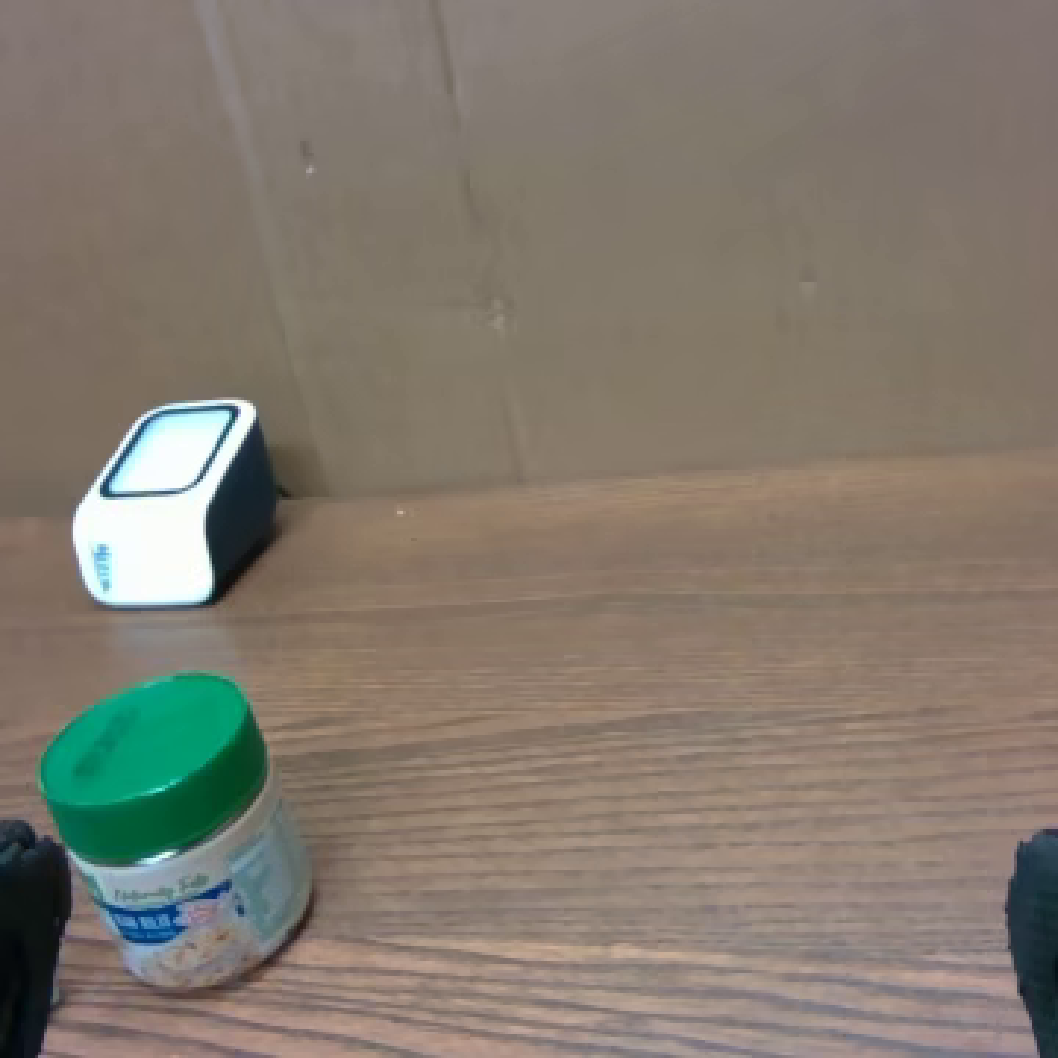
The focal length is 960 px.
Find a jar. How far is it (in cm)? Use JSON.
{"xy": [163, 794], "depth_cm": 27.9}
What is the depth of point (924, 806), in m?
0.339
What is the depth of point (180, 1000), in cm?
31.2
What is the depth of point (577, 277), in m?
0.592
